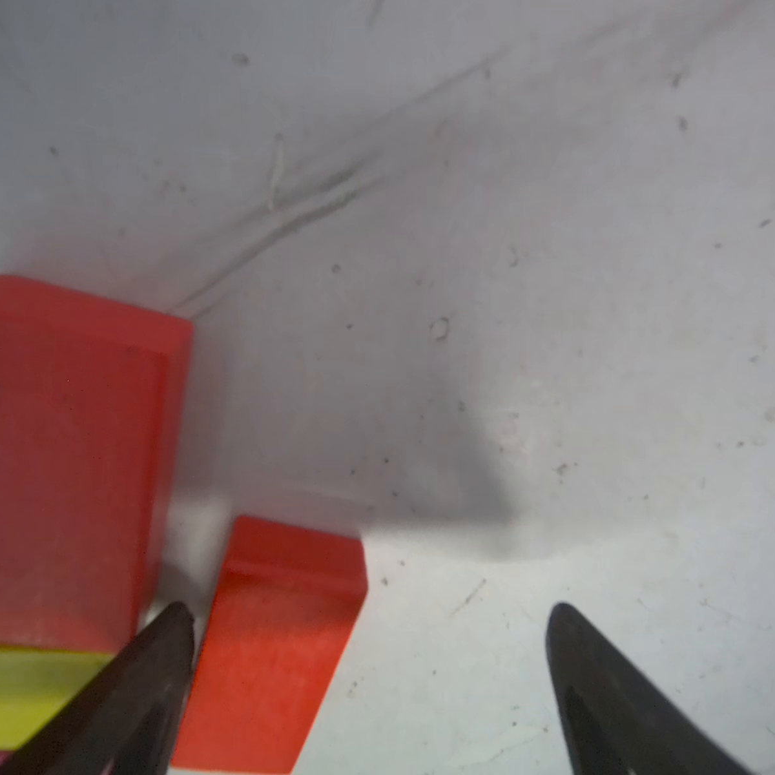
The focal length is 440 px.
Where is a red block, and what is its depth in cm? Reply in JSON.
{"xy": [292, 582], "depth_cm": 8.4}
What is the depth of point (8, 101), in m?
0.061
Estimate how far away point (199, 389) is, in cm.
8.0
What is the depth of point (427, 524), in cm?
9.9
